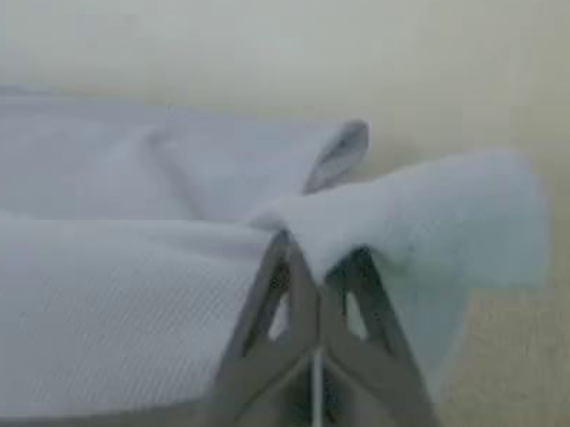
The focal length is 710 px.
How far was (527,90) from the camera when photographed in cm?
39.6

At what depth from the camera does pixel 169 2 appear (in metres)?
0.400

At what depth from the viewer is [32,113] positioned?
0.383m

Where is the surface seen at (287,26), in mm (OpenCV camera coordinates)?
(2, -106, 395)

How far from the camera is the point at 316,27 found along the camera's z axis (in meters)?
0.393

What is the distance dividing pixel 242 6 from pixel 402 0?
0.090m

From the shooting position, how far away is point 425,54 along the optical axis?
0.392 meters

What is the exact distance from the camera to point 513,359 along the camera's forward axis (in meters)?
0.258

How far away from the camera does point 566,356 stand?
10.20 inches

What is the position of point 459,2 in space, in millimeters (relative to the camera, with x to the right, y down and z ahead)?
(92, -112, 363)

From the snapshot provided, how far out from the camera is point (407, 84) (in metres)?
0.409

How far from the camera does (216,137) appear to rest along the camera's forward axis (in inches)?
14.62

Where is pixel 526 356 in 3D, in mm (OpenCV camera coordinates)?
(89, 53, 259)

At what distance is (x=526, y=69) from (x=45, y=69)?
0.301 m
